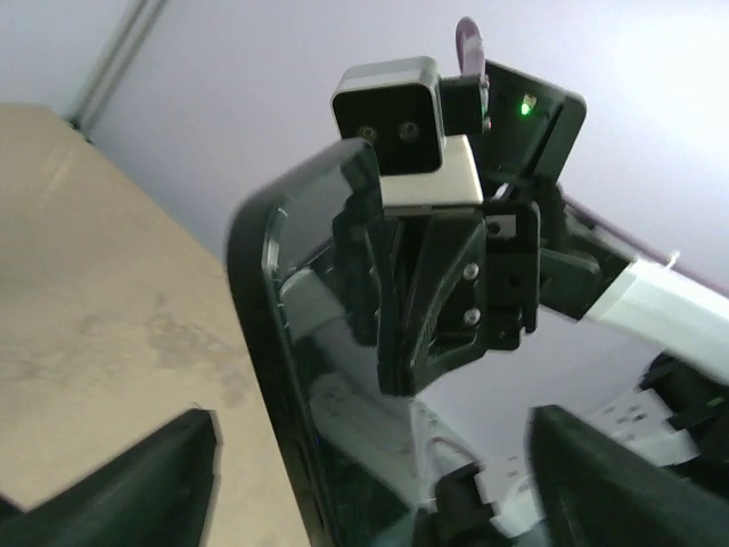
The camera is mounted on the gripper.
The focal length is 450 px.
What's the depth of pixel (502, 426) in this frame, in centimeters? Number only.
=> 81.9
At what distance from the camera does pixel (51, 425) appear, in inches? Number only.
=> 14.3
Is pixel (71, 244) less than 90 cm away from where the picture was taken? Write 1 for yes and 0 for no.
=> 1
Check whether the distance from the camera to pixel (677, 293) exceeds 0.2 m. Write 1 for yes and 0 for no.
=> 1
